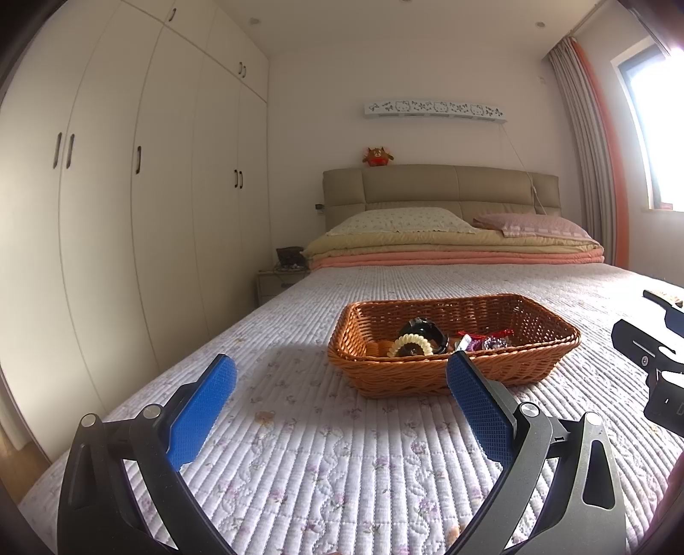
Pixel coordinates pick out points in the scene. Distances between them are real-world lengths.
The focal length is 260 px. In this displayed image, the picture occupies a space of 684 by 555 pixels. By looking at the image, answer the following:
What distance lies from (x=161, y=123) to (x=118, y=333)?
0.937m

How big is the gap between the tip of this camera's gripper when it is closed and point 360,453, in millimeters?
119

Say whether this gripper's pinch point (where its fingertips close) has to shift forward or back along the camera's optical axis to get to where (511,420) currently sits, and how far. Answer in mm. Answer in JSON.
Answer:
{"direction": "back", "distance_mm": 74}

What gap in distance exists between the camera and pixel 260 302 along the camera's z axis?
183.6cm

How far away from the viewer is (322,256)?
1258mm

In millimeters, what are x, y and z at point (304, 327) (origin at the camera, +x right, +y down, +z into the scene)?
(-69, 83, 480)

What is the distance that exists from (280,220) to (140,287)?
4.466 ft

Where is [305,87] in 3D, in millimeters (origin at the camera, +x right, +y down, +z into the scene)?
(-310, -1669, 1780)

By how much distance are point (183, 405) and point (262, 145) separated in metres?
2.238

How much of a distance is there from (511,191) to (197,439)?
2.084 meters

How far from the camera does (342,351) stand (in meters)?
0.243

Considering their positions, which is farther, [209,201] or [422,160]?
[422,160]

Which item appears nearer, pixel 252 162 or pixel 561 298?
pixel 561 298

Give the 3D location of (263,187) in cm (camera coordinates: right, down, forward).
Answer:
(-62.3, -75.8, 194.1)

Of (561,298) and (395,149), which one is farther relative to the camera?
(395,149)

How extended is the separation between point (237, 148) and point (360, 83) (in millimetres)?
1133

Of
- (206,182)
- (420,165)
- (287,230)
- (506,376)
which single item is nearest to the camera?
(506,376)

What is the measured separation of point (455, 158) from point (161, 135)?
1.916m

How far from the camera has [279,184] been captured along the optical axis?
2000 mm

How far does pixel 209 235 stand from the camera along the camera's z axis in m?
1.320

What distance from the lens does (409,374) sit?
22.3cm

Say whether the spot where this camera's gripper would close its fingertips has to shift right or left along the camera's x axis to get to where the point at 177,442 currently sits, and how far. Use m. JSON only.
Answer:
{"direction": "left", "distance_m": 0.050}

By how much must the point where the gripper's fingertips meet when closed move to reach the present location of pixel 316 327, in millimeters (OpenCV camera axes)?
(-46, 47, 346)

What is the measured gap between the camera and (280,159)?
77.00 inches

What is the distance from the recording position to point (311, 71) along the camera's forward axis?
173.6 centimetres

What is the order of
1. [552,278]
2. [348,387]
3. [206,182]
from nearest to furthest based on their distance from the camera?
1. [348,387]
2. [552,278]
3. [206,182]

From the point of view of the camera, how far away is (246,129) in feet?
5.276
